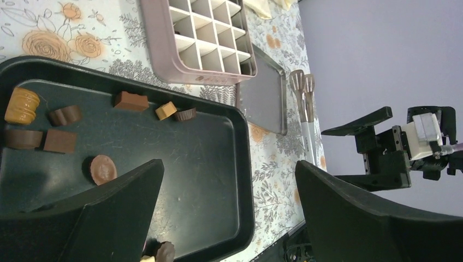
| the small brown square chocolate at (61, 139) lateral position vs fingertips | 16.0 centimetres left |
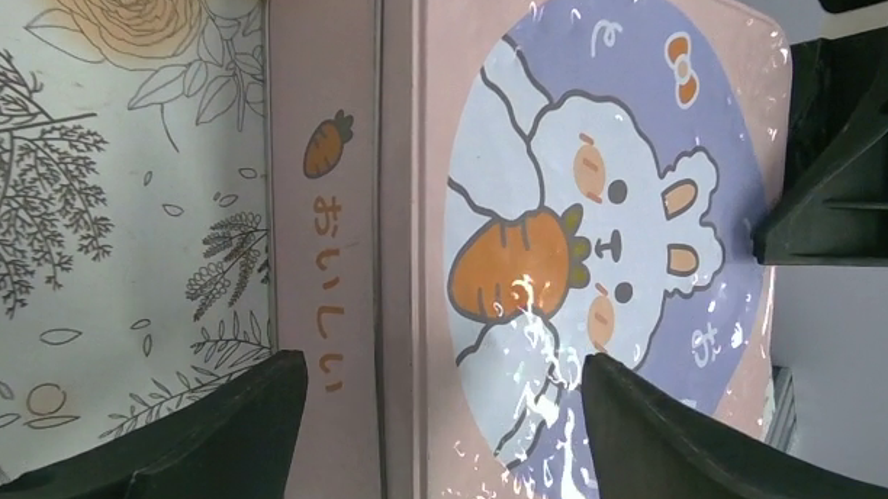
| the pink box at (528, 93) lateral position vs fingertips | 2.0 centimetres right |
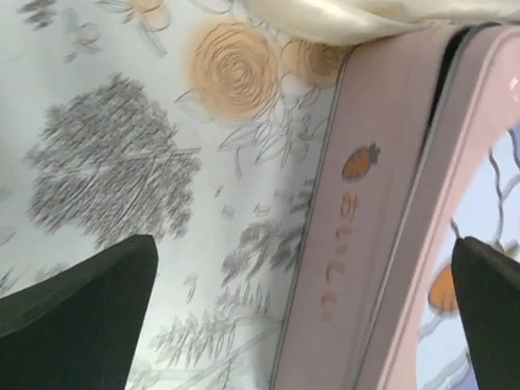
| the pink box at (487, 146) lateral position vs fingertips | 6.7 centimetres right |
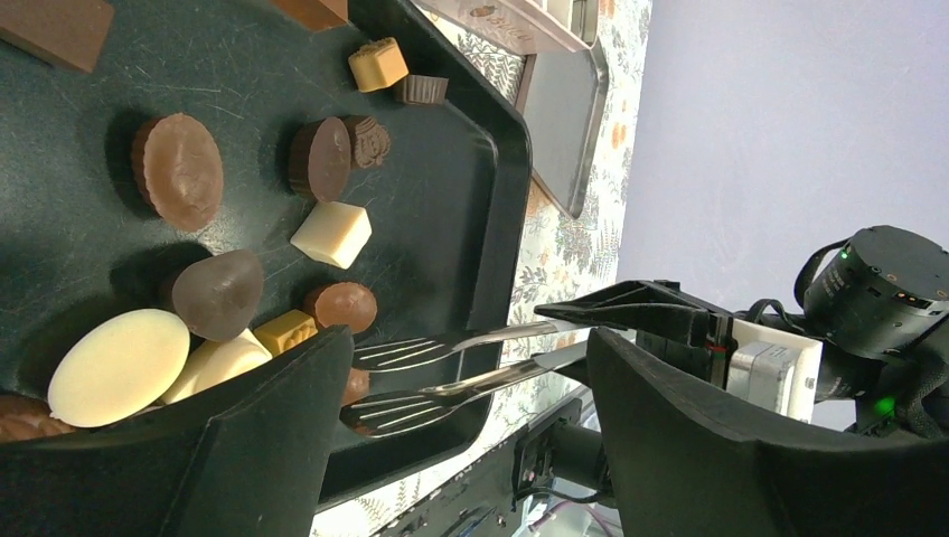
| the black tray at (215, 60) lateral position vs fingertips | 9.3 centimetres left |
